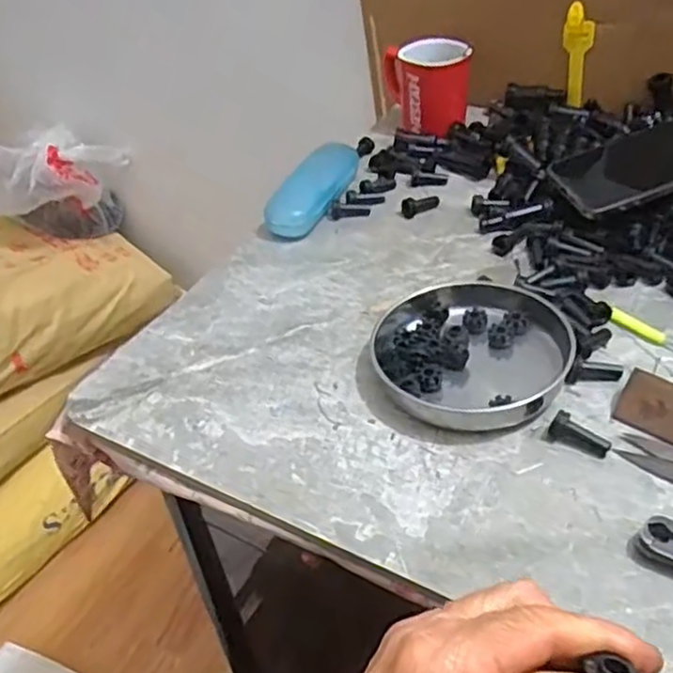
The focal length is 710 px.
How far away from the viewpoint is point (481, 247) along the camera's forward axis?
648 millimetres

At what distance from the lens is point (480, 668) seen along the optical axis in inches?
8.79

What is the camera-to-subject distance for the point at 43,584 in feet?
4.300

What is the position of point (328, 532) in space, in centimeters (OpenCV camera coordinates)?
(-0.5, 11.9, 43.1)

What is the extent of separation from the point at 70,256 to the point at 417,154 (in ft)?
2.585

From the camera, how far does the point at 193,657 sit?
46.11 inches

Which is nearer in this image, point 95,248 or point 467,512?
point 467,512

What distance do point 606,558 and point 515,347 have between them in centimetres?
19.0

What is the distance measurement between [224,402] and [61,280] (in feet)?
2.741

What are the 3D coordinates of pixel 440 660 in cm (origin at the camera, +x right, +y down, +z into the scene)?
(3.2, 10.1, 22.1)

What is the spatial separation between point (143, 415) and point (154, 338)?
0.280ft

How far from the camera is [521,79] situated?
2.781 feet

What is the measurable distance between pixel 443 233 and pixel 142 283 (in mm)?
825

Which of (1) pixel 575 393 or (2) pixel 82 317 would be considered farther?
(2) pixel 82 317

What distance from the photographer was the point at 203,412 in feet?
1.699

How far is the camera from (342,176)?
72.5 cm

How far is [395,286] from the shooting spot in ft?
2.019

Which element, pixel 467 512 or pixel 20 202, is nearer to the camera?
pixel 467 512

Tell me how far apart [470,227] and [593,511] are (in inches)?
12.73

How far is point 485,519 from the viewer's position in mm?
429

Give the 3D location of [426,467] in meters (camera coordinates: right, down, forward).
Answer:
(0.058, 0.085, 0.462)

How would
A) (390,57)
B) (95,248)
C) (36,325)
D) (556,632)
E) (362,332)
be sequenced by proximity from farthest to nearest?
(95,248), (36,325), (390,57), (362,332), (556,632)

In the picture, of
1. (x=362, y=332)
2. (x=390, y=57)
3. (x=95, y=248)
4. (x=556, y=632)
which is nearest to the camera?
(x=556, y=632)
